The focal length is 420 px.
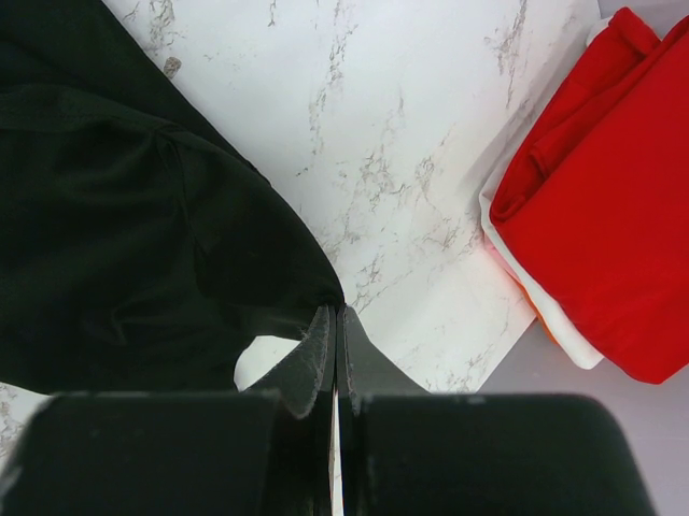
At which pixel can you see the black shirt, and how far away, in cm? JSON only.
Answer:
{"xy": [118, 226], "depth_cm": 22.2}

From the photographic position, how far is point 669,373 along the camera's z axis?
1.241 feet

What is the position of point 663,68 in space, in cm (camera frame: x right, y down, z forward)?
(23.2, -13.8, 30.1)

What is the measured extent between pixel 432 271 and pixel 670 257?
200mm

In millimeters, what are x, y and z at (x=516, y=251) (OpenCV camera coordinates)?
(128, -6, 310)

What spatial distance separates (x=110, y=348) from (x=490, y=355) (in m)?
0.35

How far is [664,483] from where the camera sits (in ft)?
1.21

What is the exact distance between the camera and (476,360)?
1.399 ft

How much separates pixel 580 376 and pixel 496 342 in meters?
0.11

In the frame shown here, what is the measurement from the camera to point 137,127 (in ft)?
0.69

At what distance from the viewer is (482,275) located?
392 mm

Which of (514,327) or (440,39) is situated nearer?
(440,39)

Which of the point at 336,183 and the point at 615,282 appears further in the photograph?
the point at 615,282

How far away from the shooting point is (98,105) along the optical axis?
0.20 meters

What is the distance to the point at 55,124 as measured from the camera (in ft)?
0.64

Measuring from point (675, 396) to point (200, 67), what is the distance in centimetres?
49.7

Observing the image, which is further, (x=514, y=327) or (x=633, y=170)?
(x=514, y=327)

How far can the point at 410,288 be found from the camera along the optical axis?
1.147 feet
